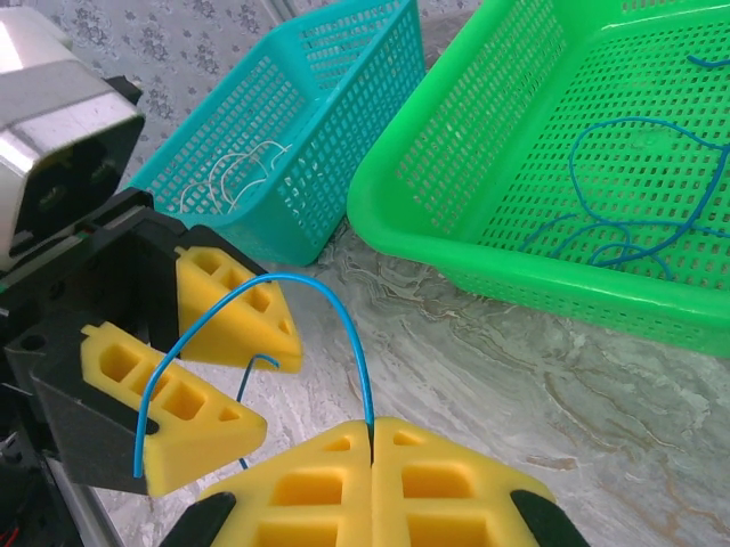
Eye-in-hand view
What's the distance to the surface at x=130, y=129 from the camera position?
Answer: 13.3 centimetres
How far into the scene is the surface at x=188, y=478, counting from the camera?
Answer: 14.0 centimetres
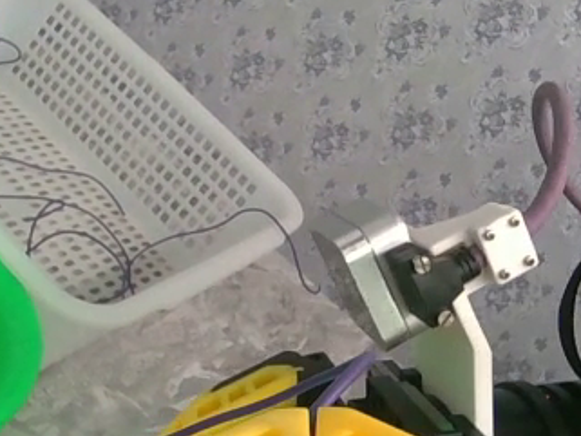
What's the distance to the surface at x=104, y=67 from the camera position?
Answer: 61.2 centimetres
How far into the scene is the surface at x=42, y=203, counting from the camera?
Answer: 54.6 centimetres
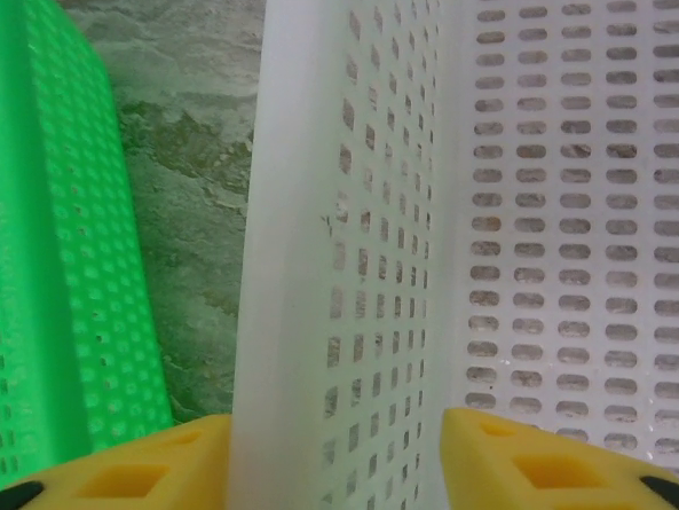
What's the distance to the surface at x=551, y=53 from the camera position?
Answer: 16.9 centimetres
How far into the scene is the surface at x=586, y=483, counting from the camera?
Answer: 6.6 centimetres
